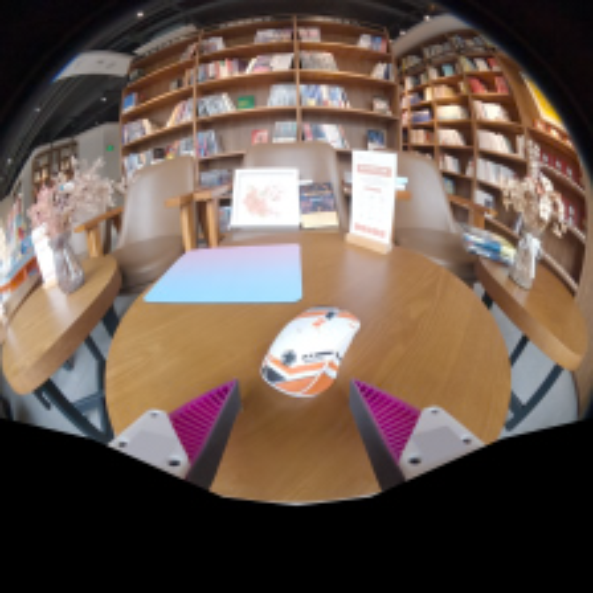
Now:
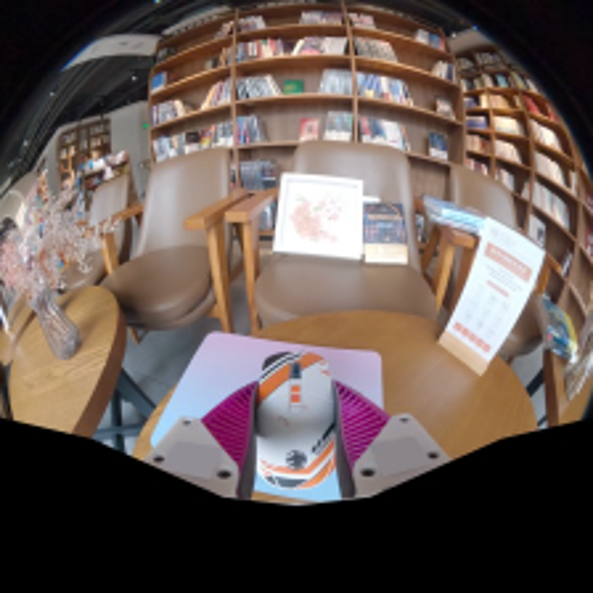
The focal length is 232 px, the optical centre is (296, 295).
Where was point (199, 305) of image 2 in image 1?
hidden
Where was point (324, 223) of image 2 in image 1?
[269, 203]
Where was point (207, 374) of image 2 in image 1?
[186, 265]
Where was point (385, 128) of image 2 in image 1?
[325, 131]
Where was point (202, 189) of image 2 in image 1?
[172, 188]
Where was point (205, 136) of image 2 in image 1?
[169, 152]
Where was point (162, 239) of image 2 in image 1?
[140, 233]
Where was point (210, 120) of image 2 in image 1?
[174, 137]
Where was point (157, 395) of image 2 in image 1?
hidden
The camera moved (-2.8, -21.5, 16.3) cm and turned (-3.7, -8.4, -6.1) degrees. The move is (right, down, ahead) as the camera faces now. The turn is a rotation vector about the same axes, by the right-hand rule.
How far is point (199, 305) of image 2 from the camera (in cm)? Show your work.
In image 1: hidden, so can't triangulate
Estimated depth ≈ 65.4 cm
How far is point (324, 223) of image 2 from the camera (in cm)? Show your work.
In image 1: (269, 203)
Lens distortion: too large to triangulate
Estimated depth ≈ 73.8 cm
